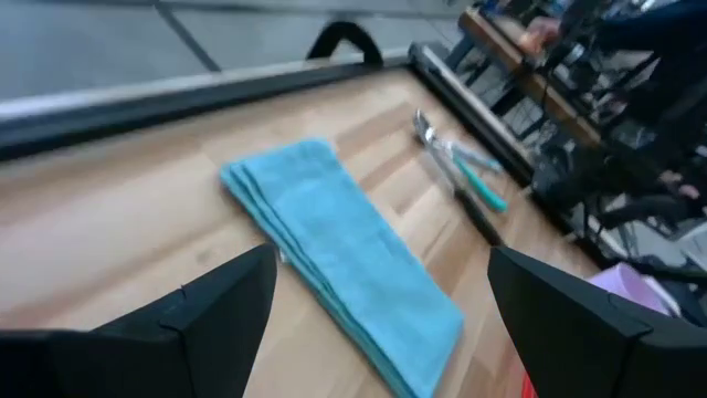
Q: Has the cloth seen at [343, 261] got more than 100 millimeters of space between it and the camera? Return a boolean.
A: True
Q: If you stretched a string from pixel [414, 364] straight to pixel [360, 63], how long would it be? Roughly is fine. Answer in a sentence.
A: Pixel [414, 364] and pixel [360, 63] are 418 millimeters apart.
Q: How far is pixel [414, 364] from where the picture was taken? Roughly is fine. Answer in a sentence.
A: The distance from the camera to pixel [414, 364] is 274 millimeters.
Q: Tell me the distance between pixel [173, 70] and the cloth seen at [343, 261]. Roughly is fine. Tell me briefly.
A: Straight-line distance, pixel [173, 70] to the cloth seen at [343, 261]: 1637 millimeters.
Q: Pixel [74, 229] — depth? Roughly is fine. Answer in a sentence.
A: Pixel [74, 229] lies at roughly 209 millimeters from the camera.
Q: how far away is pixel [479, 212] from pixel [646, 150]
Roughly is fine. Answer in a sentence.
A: As the crow flies, pixel [646, 150] to pixel [479, 212] is 281 millimeters.
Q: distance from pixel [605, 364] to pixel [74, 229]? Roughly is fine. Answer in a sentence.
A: The Euclidean distance from pixel [605, 364] to pixel [74, 229] measures 257 millimeters.
